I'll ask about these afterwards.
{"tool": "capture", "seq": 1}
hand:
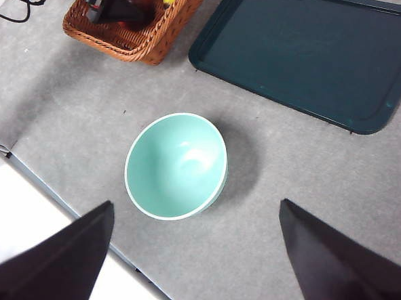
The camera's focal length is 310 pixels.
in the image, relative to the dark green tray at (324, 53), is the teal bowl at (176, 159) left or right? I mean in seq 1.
left
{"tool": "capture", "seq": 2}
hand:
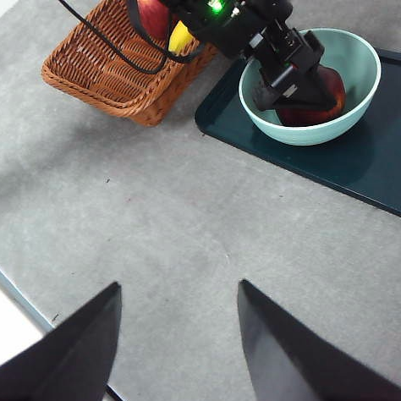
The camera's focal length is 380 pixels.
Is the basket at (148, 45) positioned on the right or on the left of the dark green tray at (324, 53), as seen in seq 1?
left
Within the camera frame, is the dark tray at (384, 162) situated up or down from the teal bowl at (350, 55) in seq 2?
down
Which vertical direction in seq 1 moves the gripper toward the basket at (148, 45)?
up
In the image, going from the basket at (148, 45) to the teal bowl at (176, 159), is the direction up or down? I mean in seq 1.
down
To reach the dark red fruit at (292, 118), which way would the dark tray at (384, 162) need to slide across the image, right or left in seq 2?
left
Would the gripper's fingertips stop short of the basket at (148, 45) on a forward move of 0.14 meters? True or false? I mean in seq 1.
true
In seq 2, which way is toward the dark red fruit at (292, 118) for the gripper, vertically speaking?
up
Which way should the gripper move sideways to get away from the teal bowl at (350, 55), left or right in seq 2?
left
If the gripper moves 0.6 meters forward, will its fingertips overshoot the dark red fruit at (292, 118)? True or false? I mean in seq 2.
true
